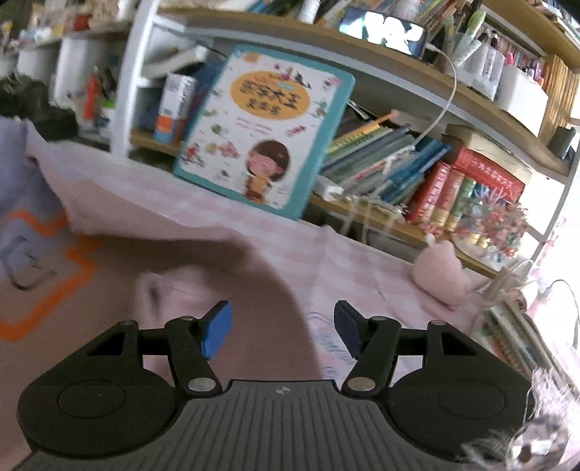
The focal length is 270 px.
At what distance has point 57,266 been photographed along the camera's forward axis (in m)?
0.194

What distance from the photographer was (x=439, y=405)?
4.3 cm

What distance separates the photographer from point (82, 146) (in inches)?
19.18

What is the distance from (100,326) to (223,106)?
16.13 inches

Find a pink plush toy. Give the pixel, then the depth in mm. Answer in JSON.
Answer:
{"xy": [440, 275], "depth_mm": 348}

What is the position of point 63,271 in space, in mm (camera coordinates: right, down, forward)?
(-204, 28, 194)

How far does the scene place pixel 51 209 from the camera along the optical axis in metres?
0.252

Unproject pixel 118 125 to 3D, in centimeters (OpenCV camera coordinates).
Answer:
(-34.4, -24.6, 46.2)

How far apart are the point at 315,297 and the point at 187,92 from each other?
458 millimetres

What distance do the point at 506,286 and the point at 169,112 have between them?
0.744 meters

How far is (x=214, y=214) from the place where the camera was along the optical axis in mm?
386

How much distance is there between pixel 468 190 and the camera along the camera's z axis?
1.629 ft

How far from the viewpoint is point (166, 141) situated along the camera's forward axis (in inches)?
19.29

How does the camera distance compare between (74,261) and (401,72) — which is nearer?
(74,261)

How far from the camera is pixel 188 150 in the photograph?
45.5cm

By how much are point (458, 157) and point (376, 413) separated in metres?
0.571

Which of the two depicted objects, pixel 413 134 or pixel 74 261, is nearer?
pixel 74 261

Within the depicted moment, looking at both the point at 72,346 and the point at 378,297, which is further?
the point at 378,297
